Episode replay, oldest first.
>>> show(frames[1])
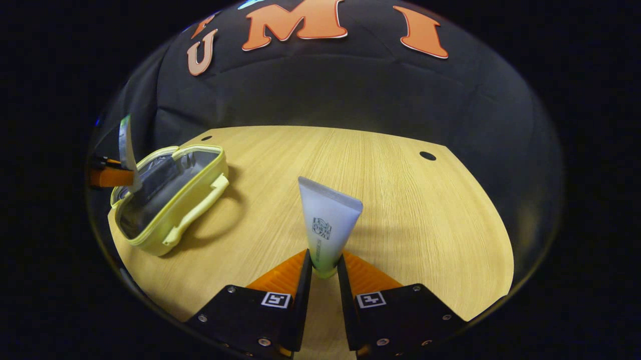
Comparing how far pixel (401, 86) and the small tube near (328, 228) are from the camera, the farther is pixel (401, 86).
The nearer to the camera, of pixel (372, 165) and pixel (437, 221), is pixel (437, 221).
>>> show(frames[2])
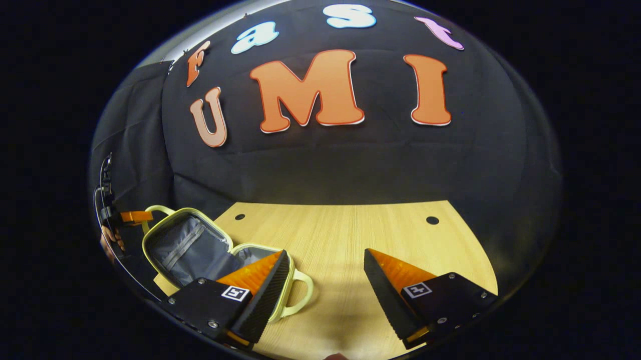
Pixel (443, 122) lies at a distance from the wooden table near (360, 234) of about 54.2 cm.
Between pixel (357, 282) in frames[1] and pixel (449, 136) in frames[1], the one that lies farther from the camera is pixel (449, 136) in frames[1].
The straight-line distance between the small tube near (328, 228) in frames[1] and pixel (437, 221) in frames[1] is 24.3 cm.
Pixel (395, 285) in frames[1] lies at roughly 7.3 cm from the camera.
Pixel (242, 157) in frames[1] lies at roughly 40.3 cm from the camera.
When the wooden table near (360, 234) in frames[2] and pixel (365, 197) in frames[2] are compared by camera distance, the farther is pixel (365, 197) in frames[2].
